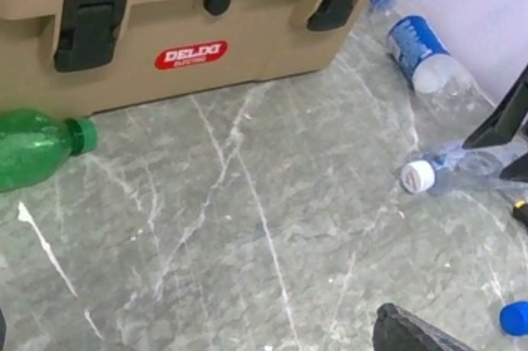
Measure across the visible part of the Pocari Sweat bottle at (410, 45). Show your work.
True size ≈ 5.3 cm
Edges: (394, 59), (431, 29)
Size in the image = √((431 - 394)² + (59 - 29)²) = 48 px
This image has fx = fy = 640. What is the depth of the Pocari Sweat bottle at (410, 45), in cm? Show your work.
Distance = focal length · true size / size in the image = 640 · 5.3 / 48 = 70.7 cm
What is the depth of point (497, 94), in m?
0.864
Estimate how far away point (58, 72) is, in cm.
49.6
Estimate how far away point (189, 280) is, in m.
0.538
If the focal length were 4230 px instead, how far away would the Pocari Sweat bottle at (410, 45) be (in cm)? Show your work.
Distance = focal length · true size / size in the image = 4230 · 5.3 / 48 = 467.1 cm
